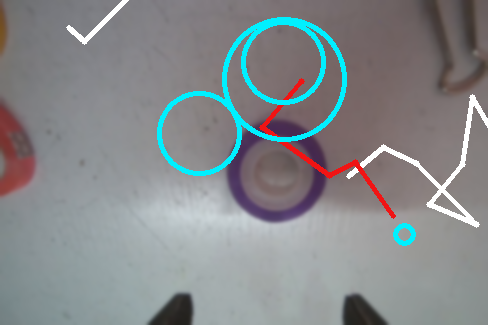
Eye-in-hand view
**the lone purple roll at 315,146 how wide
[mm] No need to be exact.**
approx. 55 millimetres

